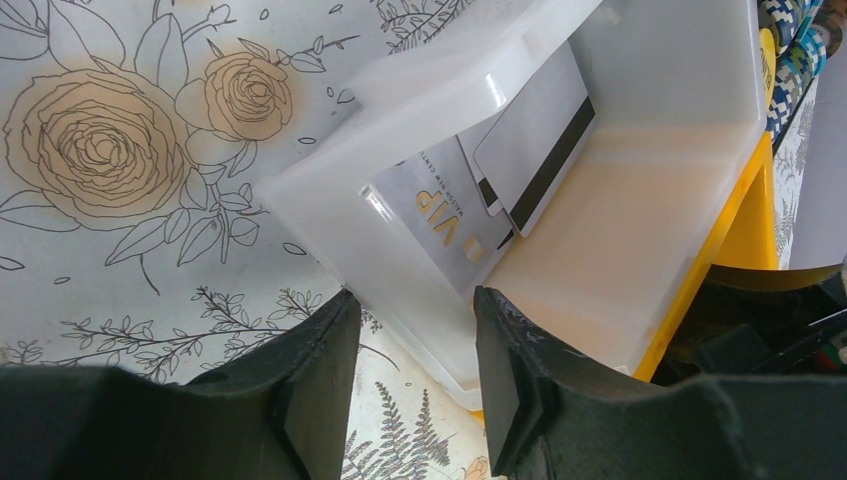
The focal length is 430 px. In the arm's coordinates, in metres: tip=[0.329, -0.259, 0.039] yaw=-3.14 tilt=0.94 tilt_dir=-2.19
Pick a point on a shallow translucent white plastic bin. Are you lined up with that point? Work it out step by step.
Shallow translucent white plastic bin: pixel (589, 275)
Where the gripper would land if lowered straight down: (419, 298)
Gap right in the picture ≈ 0.075 m
Gap up in the picture ≈ 0.002 m
Picture right, in the arm's axes = (cos(yaw), sin(yaw)) = (cos(-3.14), sin(-3.14)) = (-1.000, -0.002)
Picture up, in the arm's axes = (-sin(yaw), cos(yaw)) = (0.002, -1.000)
Move = gap right × picture right + gap up × picture up = 0.075 × (-1.000, -0.002) + 0.002 × (0.002, -1.000) = (-0.075, -0.002) m
Goal = tip + move = (0.329, -0.259) + (-0.075, -0.002) = (0.254, -0.261) m
Distance to move = √((-0.075)² + (-0.002)²) = 0.075 m
Lined up (within 0.02 m)? 0.075 ≥ 0.02, so no
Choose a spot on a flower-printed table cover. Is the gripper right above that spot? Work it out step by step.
Flower-printed table cover: pixel (172, 97)
Where the gripper would land if lowered straight down: (419, 298)
Gap right in the picture ≈ -0.066 m
Gap up in the picture ≈ 0.063 m
Picture right, in the arm's axes = (cos(yaw), sin(yaw)) = (cos(-3.14), sin(-3.14)) = (-1.000, -0.002)
Picture up, in the arm's axes = (-sin(yaw), cos(yaw)) = (0.002, -1.000)
Move = gap right × picture right + gap up × picture up = -0.066 × (-1.000, -0.002) + 0.063 × (0.002, -1.000) = (0.066, -0.063) m
Goal = tip + move = (0.329, -0.259) + (0.066, -0.063) = (0.395, -0.322) m
Distance to move = √(0.066² + (-0.063)²) = 0.091 m
Lined up (within 0.02 m)? 0.091 ≥ 0.02, so no
